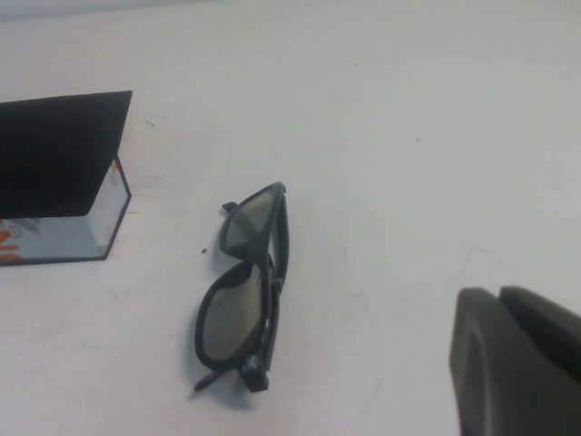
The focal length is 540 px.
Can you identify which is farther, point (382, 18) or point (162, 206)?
point (382, 18)

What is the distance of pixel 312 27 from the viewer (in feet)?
1.979

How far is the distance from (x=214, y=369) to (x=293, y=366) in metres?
0.039

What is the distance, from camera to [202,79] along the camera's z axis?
0.525 meters

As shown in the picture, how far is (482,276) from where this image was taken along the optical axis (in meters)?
0.311

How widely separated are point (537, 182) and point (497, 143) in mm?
50

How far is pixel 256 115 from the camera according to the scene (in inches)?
18.29

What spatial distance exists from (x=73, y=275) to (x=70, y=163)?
71 millimetres

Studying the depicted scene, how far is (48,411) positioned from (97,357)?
0.034 m

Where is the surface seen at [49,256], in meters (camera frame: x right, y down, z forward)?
(-0.145, 0.020, 0.343)

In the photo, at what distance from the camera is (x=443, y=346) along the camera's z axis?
27.6 cm

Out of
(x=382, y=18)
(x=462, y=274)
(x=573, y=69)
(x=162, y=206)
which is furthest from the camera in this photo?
(x=382, y=18)

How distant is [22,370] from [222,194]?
0.549 ft

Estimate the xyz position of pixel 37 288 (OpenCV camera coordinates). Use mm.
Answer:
(-145, 38, 325)

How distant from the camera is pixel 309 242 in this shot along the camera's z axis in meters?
0.340

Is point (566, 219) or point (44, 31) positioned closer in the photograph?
point (566, 219)

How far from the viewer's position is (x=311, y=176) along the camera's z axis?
39.4 centimetres

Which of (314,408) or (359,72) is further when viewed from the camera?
(359,72)

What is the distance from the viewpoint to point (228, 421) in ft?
0.824

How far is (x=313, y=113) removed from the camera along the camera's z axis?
46.3cm

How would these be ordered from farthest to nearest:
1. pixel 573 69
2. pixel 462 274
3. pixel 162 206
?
pixel 573 69
pixel 162 206
pixel 462 274

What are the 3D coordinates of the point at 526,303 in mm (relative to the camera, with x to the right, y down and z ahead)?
(47, 15, 107)

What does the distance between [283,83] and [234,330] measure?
0.295 meters
